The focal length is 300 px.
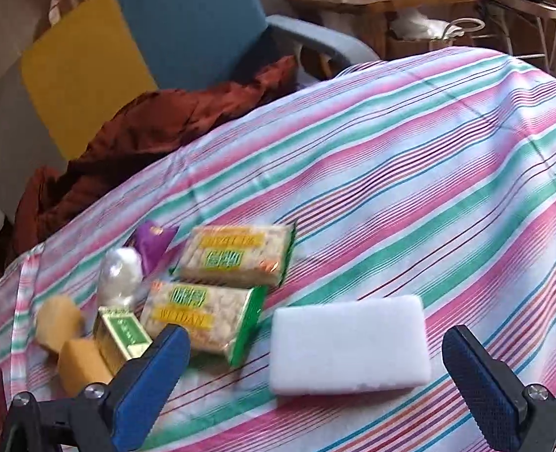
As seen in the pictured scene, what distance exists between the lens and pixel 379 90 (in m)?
0.350

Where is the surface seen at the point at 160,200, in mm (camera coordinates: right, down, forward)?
(-137, -30, 336)

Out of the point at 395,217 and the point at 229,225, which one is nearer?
the point at 395,217

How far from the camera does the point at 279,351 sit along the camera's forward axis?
176 millimetres

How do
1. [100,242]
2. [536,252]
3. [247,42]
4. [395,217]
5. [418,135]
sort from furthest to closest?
[247,42] → [100,242] → [418,135] → [395,217] → [536,252]

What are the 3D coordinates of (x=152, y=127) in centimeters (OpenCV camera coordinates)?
(-21.9, -16.9, 47.4)

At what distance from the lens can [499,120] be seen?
26.0 centimetres

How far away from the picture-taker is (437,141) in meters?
0.268

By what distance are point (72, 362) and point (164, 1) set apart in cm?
88.5

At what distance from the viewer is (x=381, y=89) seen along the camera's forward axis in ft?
1.153

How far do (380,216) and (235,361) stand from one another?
0.156 metres

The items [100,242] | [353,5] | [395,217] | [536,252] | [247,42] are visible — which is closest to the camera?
[536,252]

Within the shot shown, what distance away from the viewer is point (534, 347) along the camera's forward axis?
0.410ft

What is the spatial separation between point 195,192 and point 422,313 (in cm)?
25.8

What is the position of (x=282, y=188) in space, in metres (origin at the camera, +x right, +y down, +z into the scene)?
(0.004, -0.036, 0.289)

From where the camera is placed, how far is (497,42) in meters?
1.017

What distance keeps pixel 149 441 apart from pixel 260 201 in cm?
23.2

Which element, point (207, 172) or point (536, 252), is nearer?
point (536, 252)

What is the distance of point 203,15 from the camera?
2.281ft

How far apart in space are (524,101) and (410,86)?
0.155 m

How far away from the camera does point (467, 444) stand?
0.372 ft

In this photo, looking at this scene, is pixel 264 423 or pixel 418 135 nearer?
pixel 264 423

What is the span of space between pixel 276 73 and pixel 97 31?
60.2 cm
